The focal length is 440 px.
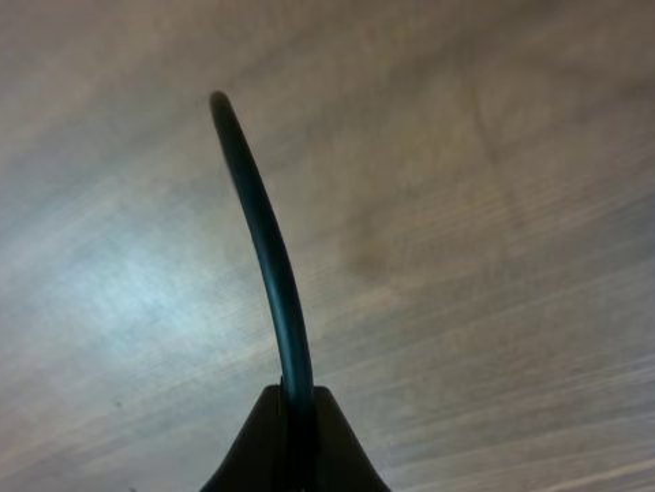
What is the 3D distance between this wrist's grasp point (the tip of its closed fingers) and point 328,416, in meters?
0.020

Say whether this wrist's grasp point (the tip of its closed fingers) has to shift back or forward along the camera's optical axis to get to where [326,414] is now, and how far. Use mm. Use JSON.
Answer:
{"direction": "back", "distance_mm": 18}

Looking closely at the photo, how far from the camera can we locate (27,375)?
31.2 centimetres

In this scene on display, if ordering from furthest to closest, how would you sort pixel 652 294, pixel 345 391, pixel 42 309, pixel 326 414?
pixel 42 309 → pixel 345 391 → pixel 652 294 → pixel 326 414

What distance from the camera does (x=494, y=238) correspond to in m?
0.236

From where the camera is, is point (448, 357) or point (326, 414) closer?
point (326, 414)

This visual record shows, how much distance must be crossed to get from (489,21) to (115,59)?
0.224 meters

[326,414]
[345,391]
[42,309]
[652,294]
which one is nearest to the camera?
[326,414]

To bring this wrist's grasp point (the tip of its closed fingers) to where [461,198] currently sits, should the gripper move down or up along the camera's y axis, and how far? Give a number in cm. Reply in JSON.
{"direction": "up", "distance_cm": 5.9}

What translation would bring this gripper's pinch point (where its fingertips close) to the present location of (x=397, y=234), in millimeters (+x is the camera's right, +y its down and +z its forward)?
(45, -41, 152)

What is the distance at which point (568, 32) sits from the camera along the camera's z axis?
0.221 metres

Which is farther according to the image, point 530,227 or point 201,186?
point 201,186

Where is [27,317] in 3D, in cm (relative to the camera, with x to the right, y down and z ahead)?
(-21.9, 5.2, 30.8)

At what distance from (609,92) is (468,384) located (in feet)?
0.531

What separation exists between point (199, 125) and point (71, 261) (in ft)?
0.440

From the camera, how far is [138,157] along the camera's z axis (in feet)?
0.912

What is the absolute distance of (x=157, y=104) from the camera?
0.272 meters

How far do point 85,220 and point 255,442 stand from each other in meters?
0.276

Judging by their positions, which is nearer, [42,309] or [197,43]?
[197,43]

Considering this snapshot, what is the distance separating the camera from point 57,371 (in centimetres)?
30.5

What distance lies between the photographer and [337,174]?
251 mm

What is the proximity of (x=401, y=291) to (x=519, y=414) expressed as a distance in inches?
3.48

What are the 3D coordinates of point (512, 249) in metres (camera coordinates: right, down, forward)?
(0.095, 0.002, 0.235)

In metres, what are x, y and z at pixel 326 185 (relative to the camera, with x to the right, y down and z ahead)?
(-0.001, -0.035, 0.253)

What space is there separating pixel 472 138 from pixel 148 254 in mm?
207

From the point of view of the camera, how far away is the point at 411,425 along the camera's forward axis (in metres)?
0.253

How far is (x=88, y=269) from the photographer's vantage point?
29.3cm
